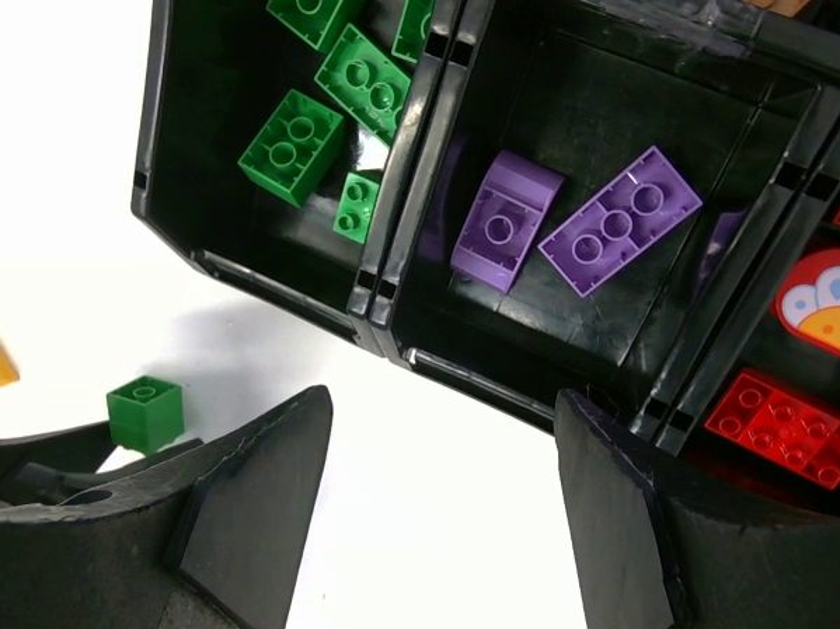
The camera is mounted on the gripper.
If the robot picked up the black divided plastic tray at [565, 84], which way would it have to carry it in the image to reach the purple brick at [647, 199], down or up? down
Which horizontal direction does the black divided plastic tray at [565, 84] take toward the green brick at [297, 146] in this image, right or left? left
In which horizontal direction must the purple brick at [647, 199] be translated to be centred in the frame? left
